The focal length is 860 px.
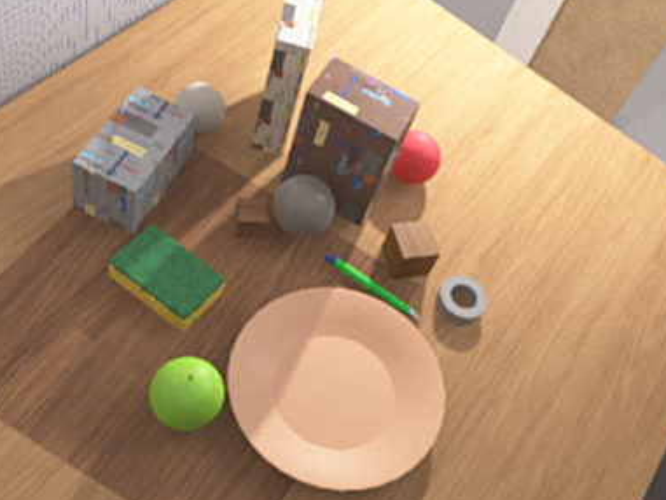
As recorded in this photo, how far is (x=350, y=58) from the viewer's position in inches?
44.85

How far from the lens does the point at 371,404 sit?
0.857 metres

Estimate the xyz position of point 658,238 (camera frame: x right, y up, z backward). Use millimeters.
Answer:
(421, 15, -1088)

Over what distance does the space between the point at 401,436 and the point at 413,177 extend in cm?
31.6

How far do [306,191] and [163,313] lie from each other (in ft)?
0.635

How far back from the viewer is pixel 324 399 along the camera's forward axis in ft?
2.786

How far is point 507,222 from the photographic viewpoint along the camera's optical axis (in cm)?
104.3

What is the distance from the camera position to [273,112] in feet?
3.162

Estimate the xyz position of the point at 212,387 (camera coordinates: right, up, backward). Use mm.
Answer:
(-107, -123, -775)

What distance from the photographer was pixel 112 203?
88.2 centimetres

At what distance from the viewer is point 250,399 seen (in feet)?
2.691

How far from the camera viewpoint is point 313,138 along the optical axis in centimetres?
91.8
